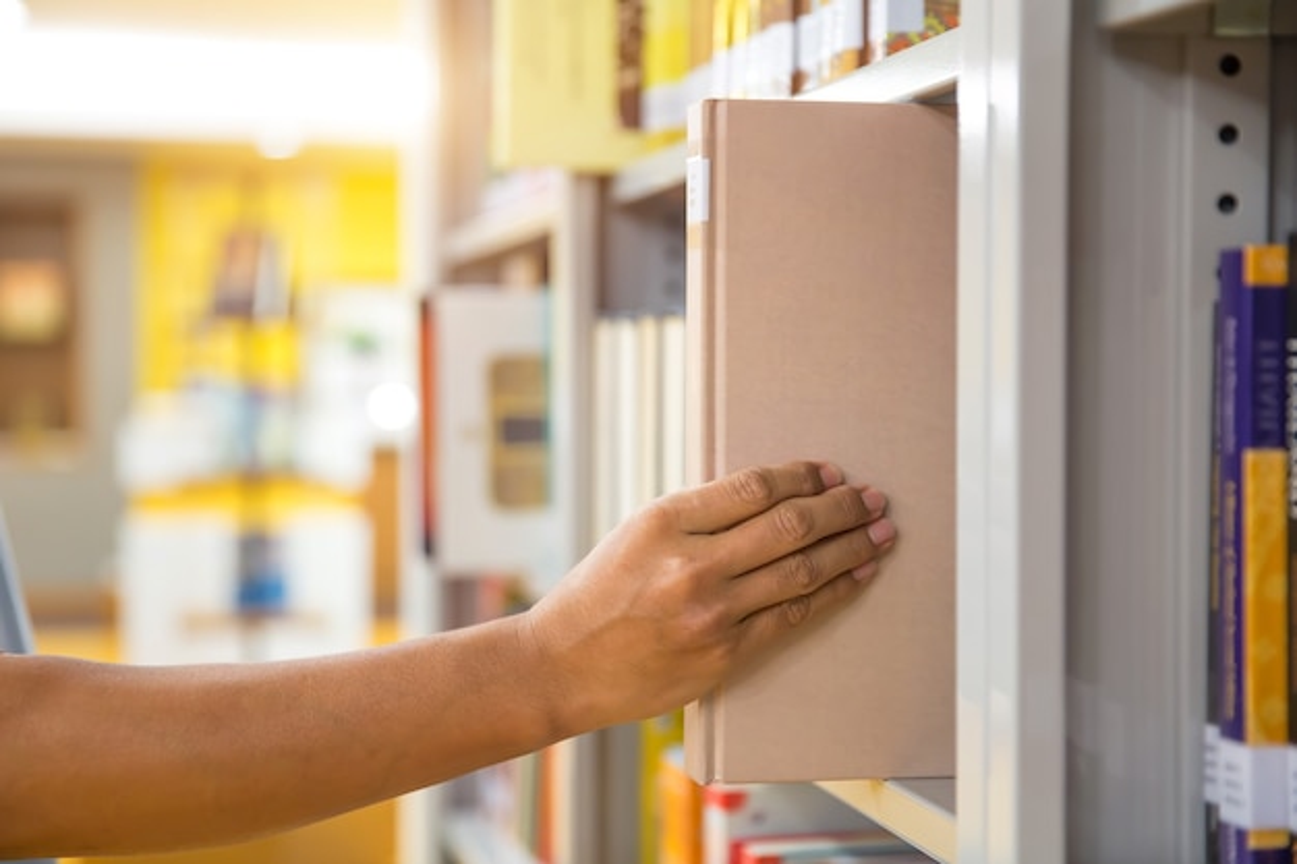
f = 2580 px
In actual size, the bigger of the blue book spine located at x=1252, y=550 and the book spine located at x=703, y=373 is the book spine.
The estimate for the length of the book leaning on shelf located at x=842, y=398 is 30.7 cm.
